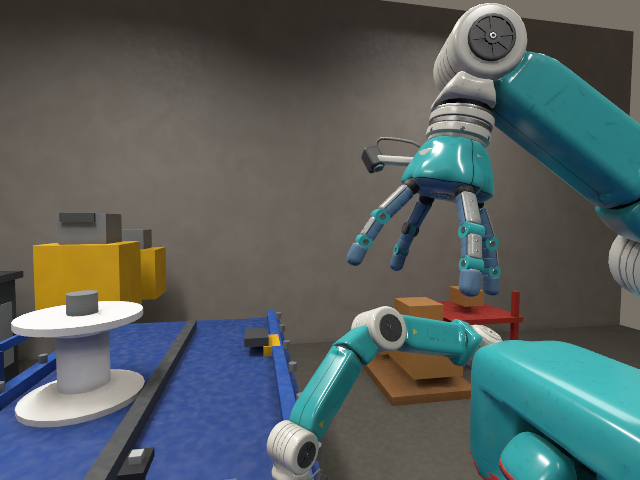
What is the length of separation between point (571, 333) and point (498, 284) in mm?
6220

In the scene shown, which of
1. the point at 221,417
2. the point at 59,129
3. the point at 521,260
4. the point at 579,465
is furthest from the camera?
the point at 521,260

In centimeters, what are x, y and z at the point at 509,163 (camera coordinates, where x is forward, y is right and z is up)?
(524.9, 278.6, 112.5)

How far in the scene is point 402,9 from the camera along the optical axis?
4.83 meters

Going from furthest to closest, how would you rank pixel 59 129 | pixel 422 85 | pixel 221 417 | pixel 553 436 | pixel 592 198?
pixel 422 85
pixel 59 129
pixel 221 417
pixel 553 436
pixel 592 198

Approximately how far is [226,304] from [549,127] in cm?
460.7

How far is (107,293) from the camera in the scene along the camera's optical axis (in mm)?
2820

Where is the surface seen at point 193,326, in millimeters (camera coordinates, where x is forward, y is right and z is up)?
(2497, -885, -605)

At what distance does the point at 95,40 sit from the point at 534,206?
6.24m

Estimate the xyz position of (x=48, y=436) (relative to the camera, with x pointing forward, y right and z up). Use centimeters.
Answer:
(130.6, -99.3, -71.9)

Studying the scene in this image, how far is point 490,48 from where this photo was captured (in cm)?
31.4

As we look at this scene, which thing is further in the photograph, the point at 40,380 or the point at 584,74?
the point at 584,74

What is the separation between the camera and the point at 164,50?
14.164 feet

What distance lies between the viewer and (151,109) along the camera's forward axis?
4324 mm

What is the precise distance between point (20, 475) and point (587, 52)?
7470mm

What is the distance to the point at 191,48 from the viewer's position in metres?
4.37

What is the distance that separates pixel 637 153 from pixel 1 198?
545.3cm

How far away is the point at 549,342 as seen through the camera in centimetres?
80.3

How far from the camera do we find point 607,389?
57.4 cm

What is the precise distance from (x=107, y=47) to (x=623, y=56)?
24.054 feet

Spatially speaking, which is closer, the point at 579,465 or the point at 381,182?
the point at 579,465

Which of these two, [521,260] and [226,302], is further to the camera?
[521,260]

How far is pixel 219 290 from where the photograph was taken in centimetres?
458.0
